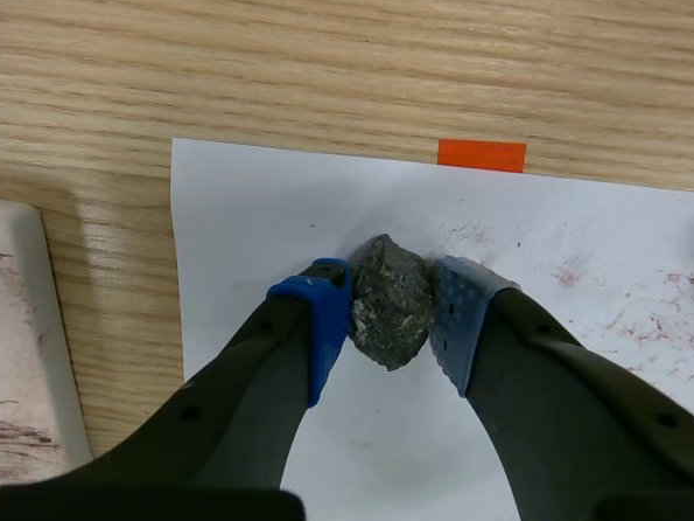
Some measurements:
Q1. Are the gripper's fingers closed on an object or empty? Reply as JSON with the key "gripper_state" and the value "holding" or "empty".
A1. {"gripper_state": "holding"}

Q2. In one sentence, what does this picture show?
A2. A gripper with blue-tipped fingers holds a rough dark grey rock over a white sheet of paper on a wooden surface.

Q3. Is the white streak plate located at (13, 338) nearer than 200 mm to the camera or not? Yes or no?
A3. Yes

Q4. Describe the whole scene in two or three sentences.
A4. A black gripper with blue fingertips is grasping a dark, rough stone above a white sheet of paper marked with reddish smudges and dark specks. The paper lies on a light wood-grain surface, with a piece of orange material at its top edge. At the left is part of a white slab with reddish-brown streaks on it.

